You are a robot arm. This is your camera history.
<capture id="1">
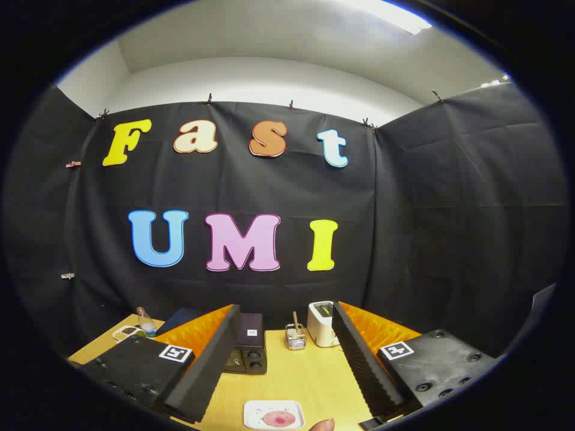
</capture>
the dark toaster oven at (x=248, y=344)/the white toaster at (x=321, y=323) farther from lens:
The white toaster
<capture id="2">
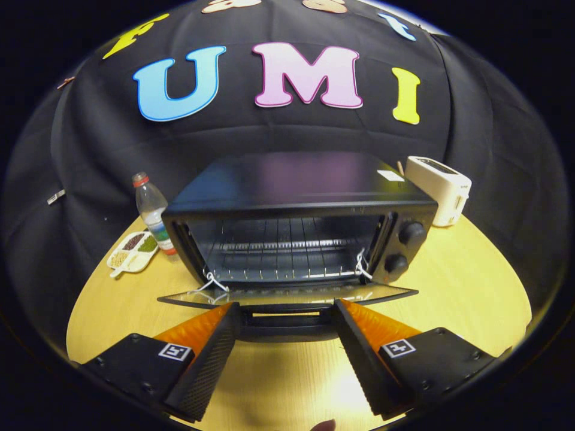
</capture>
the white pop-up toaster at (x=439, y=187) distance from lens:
15.9 inches
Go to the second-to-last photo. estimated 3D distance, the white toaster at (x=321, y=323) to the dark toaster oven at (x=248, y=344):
12.7 inches
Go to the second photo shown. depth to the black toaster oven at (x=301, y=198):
7.9 inches
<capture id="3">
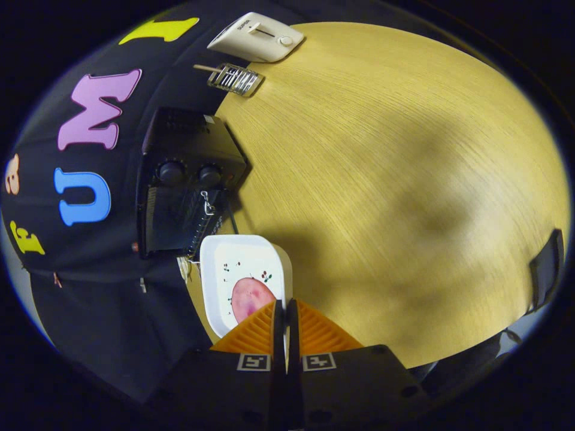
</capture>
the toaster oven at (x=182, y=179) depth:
10.9 inches
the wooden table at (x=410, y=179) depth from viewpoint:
6.8 inches
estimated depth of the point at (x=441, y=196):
5.8 inches
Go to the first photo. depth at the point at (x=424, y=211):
32.1 inches
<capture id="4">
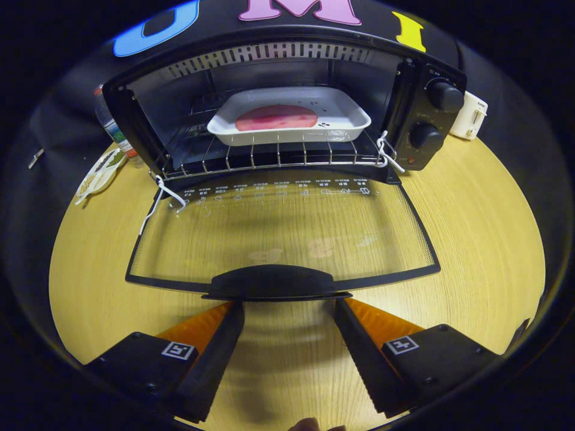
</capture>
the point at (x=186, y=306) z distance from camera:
5.6 inches
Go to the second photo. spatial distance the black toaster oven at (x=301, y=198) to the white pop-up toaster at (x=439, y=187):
17.9 inches
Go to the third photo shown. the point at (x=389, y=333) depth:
6.5 inches
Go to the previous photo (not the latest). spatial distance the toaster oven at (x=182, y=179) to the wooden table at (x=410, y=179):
12.6 inches
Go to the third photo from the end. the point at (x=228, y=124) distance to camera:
20.4 inches
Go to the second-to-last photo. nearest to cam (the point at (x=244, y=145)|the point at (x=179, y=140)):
The point at (x=179, y=140)
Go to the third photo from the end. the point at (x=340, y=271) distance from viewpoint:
11.9 inches
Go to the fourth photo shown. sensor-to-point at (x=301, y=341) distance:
4.9 inches
